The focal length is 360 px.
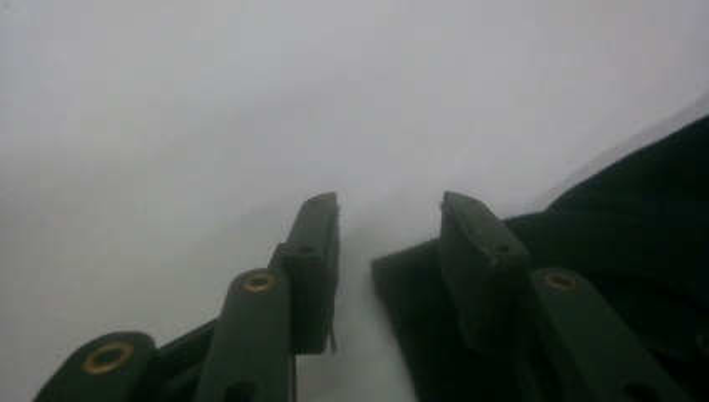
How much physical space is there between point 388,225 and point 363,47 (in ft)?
0.300

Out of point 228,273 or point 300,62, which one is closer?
point 228,273

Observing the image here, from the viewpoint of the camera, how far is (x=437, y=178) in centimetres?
13.8

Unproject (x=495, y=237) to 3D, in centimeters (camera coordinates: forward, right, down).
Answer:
(7.7, 3.0, 0.8)

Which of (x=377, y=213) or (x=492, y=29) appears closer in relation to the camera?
(x=377, y=213)

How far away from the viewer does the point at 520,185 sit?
0.461 feet

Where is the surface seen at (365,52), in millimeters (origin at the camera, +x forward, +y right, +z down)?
(169, 5, -69)

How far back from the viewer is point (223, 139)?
0.138 m

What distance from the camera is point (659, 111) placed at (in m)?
0.168

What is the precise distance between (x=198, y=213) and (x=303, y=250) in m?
0.062

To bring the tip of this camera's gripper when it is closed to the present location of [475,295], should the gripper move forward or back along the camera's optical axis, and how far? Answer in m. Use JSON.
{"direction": "back", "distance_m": 0.039}

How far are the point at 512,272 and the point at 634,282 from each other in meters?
0.054

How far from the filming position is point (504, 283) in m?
0.070

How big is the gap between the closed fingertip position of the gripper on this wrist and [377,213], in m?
0.016

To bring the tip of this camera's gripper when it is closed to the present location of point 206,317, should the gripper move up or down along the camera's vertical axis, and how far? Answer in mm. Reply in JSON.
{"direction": "down", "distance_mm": 27}

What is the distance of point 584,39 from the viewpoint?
18.9 centimetres

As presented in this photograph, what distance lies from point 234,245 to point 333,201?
1.61 inches

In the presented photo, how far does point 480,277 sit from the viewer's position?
7.3 centimetres

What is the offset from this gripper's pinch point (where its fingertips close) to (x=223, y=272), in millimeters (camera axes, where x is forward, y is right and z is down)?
(0, -51, 15)

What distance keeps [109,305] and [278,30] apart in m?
0.133

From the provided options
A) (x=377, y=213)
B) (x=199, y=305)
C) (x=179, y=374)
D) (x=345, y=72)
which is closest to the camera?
(x=179, y=374)

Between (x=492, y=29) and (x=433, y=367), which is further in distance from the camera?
(x=492, y=29)

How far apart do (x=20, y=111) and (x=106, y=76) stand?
3.2 cm

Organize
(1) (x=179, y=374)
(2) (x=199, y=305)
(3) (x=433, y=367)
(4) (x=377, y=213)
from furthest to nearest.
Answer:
(4) (x=377, y=213)
(2) (x=199, y=305)
(3) (x=433, y=367)
(1) (x=179, y=374)

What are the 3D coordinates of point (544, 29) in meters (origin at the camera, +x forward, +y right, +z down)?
(0.190, 0.100, -0.091)

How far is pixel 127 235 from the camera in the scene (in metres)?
0.116

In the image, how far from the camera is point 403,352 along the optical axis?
9.0 cm
